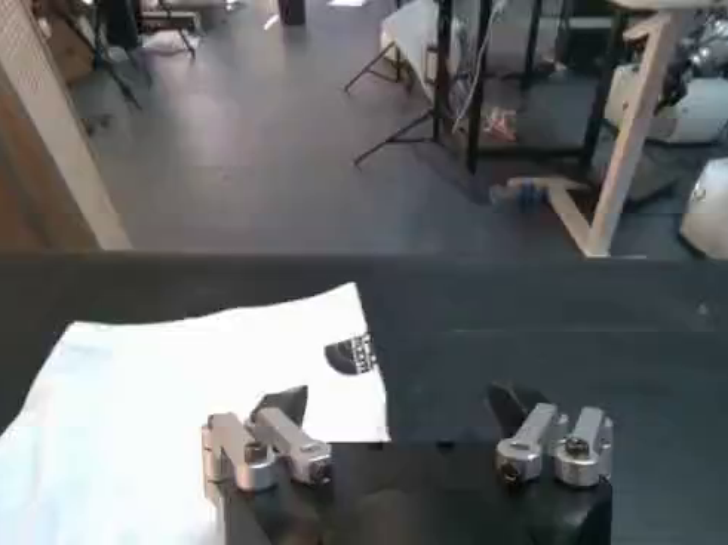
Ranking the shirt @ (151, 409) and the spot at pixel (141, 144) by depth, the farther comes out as the spot at pixel (141, 144).
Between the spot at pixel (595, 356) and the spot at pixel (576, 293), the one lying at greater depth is the spot at pixel (576, 293).
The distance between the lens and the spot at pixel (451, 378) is 25.2cm.
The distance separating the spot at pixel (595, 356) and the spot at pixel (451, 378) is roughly 8.2cm.
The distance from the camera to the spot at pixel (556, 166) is 209.8cm.
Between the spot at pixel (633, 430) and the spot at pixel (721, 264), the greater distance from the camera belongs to the spot at pixel (721, 264).
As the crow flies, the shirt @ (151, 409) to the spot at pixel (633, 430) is 23.8cm.
